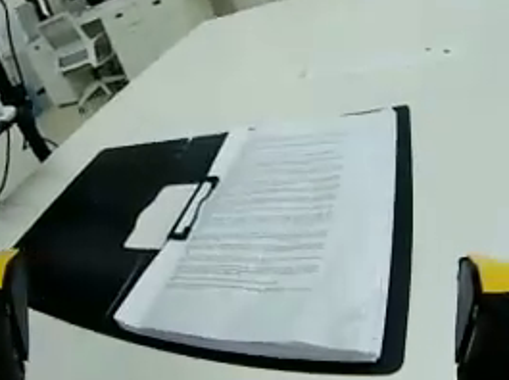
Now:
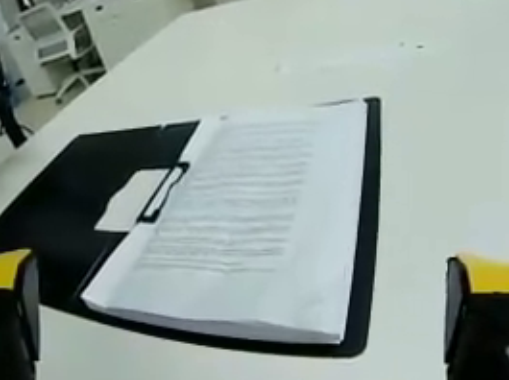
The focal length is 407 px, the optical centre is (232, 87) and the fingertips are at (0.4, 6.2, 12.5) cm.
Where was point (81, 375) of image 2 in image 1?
out of view
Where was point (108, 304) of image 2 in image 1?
[141, 324]
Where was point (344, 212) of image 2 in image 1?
[378, 226]
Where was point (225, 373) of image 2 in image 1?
out of view
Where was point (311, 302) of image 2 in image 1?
[347, 320]
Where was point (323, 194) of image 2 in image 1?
[356, 209]
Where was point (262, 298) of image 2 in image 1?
[297, 317]
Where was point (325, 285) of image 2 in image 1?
[361, 302]
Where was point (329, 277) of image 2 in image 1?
[365, 294]
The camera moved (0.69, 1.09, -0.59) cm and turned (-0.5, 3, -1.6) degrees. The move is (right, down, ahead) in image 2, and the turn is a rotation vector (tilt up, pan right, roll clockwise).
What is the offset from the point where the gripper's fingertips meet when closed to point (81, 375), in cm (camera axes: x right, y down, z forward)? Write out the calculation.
Match in image 1: out of view, so can't triangulate
Depth by eye ≈ 23.5 cm
Right of the camera ≈ -11.5 cm
Down from the camera ≈ 21.9 cm
From the fingertips = (right, down, depth) - fingertips = (-11.5, 21.9, 23.5) - (0.4, 6.2, 12.5) = (-11.9, 15.7, 11.0) cm
Between the fingers? no
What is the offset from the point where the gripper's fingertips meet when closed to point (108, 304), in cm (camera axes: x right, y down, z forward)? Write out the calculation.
Match in image 1: (141, 324)
Lens distortion: too large to triangulate
Depth by eye ≈ 28.8 cm
Right of the camera ≈ -10.2 cm
Down from the camera ≈ 17.8 cm
From the fingertips = (right, down, depth) - fingertips = (-10.2, 17.8, 28.8) - (0.4, 6.2, 12.5) = (-10.6, 11.6, 16.3) cm
Between the fingers? no
